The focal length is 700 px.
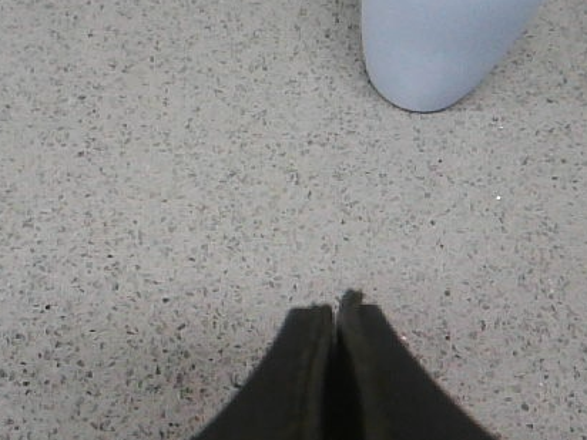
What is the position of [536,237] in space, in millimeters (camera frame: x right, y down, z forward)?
(111, 8, 315)

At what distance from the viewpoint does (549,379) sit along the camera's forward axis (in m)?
0.290

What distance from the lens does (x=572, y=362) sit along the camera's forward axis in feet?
0.964

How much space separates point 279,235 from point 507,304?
0.104 m

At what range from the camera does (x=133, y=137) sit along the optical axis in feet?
1.065

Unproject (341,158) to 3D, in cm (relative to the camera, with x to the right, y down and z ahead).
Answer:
(2.2, -2.9, 32.6)

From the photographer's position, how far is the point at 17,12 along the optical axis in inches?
13.71

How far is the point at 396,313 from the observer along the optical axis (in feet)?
0.978

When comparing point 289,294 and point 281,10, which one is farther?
point 281,10

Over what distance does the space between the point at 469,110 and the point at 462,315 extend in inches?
4.12

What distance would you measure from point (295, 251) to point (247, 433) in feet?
0.747

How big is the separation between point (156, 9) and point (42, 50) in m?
0.058

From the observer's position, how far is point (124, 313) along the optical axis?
0.962 ft

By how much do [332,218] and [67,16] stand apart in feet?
0.546

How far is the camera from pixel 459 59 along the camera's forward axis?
283 millimetres

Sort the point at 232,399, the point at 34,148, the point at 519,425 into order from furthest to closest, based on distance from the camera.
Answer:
1. the point at 34,148
2. the point at 519,425
3. the point at 232,399

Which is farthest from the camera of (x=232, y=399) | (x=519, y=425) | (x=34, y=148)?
(x=34, y=148)

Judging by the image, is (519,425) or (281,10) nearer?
(519,425)

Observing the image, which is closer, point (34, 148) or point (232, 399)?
point (232, 399)

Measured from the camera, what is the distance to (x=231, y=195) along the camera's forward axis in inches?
12.43

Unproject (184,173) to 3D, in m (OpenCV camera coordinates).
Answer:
(-0.049, -0.021, 0.319)

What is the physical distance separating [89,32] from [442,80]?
17.4 centimetres

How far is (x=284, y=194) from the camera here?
31.7 cm
